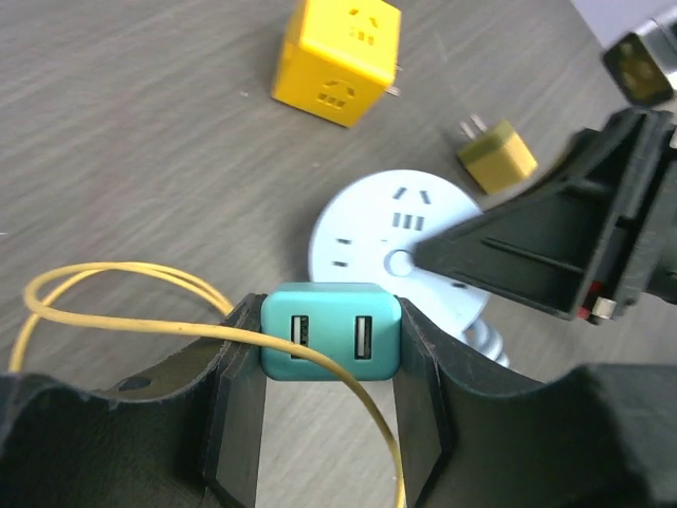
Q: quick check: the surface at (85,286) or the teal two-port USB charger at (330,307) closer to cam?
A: teal two-port USB charger at (330,307)
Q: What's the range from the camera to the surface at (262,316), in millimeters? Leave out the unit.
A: 116
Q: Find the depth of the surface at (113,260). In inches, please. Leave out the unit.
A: 8.4
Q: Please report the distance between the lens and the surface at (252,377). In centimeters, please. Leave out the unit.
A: 10.8
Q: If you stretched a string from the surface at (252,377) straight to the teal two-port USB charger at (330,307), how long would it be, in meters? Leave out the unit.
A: 0.028
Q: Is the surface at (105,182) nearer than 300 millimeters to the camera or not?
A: Yes
